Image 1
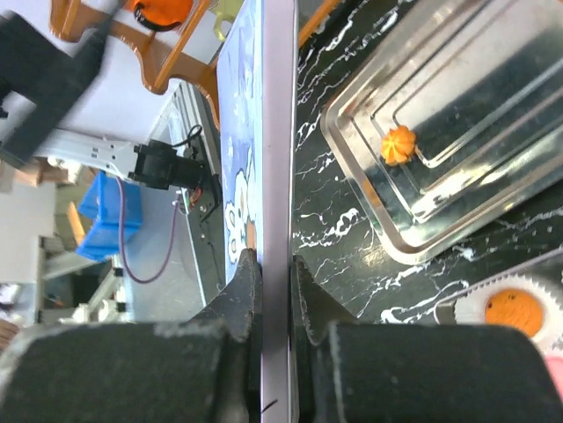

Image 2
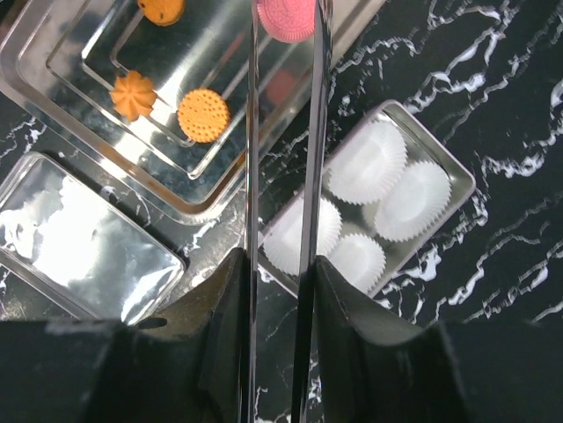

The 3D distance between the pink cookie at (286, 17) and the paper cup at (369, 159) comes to 6.2 inches.
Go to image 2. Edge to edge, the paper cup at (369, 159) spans 3.3 inches.
